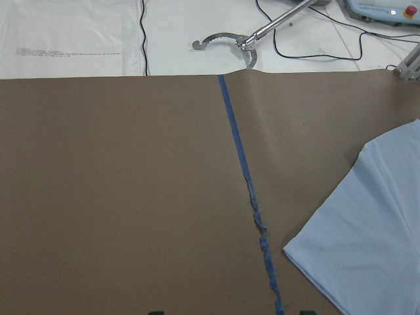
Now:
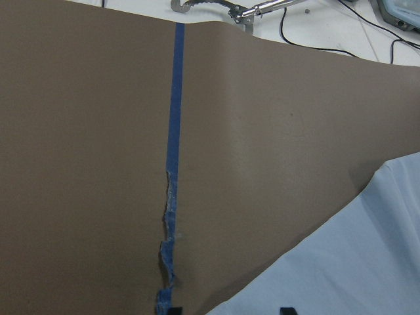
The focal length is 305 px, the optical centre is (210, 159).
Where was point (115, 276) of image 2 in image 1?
[238, 235]
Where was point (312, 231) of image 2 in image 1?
[329, 194]
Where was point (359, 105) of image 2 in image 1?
[343, 108]
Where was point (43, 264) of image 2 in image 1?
[203, 236]
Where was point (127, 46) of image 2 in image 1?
[195, 101]
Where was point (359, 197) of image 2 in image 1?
[352, 170]
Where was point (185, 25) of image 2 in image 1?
[224, 77]
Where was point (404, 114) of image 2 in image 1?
[373, 108]
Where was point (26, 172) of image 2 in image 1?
[175, 191]
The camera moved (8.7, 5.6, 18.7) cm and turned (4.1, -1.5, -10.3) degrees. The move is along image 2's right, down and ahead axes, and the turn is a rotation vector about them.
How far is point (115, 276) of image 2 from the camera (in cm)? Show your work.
Same point in image 1: (238, 235)
Lens distortion: small
Without the rotation = (238, 235) rotated by (-4.1, 1.5, 10.3) degrees = (230, 263)
Parallax in x = 230 − 115 = 115 px
Pixels from centre = 230 − 210 = 20 px
Depth = (focal length × move right − pixels from centre × move ahead) ÷ parallax = (305 × 8.7 − 20 × 18.7) ÷ 115 = (2653.5 − 374) ÷ 115 = 2279.5 ÷ 115 = 19.8 cm
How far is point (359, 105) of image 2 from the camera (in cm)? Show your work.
Same point in image 1: (343, 108)
Lens distortion: small
Without the rotation = (343, 108) rotated by (-4.1, 1.5, 10.3) degrees = (357, 155)
Parallax in y = 155 − 105 = 50 px
Pixels from centre = 155 − 159 = -4 px
Depth = (focal length × move down − pixels from centre × move ahead) ÷ parallax = (305 × 5.6 − (-4) × 18.7) ÷ 50 = (1708 − (-74.8)) ÷ 50 = 1782.8 ÷ 50 = 35.7 cm
